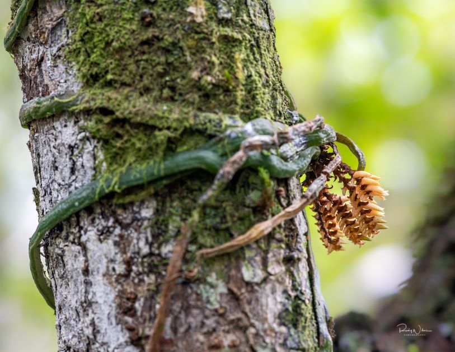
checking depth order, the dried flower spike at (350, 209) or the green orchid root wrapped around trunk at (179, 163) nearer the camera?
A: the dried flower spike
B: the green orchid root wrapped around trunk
B
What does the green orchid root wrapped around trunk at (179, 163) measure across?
0.5cm
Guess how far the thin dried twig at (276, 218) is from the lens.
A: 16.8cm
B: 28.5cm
A
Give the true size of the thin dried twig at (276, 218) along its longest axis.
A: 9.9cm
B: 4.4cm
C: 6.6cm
B
